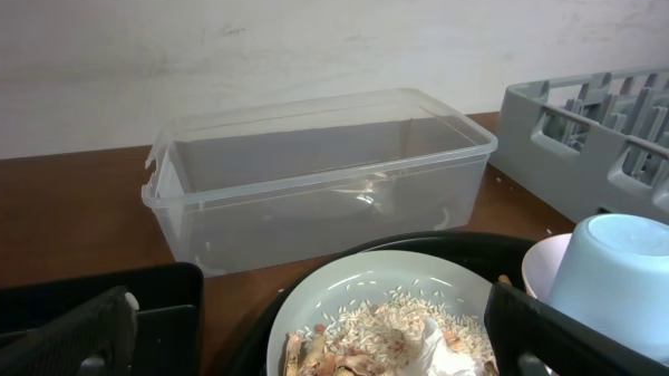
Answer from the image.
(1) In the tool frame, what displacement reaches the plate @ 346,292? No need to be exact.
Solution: right: 3 cm; down: 14 cm; forward: 15 cm
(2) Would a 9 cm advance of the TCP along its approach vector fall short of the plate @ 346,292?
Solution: yes
